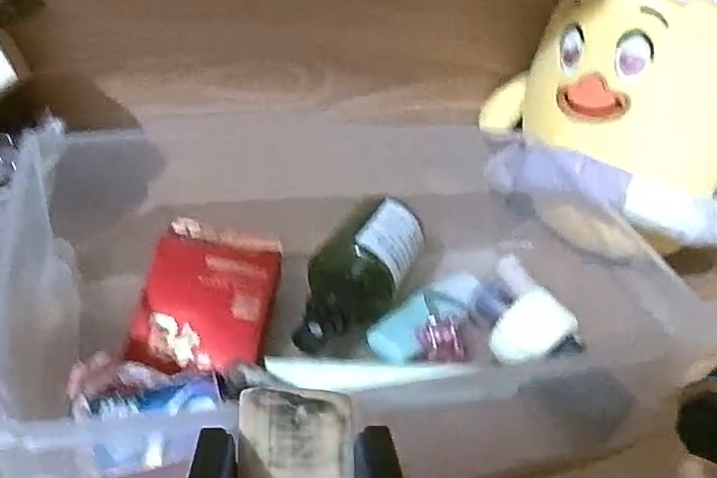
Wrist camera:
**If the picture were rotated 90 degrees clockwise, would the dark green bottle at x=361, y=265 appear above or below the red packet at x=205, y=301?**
below

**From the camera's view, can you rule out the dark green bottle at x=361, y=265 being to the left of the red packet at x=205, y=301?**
yes

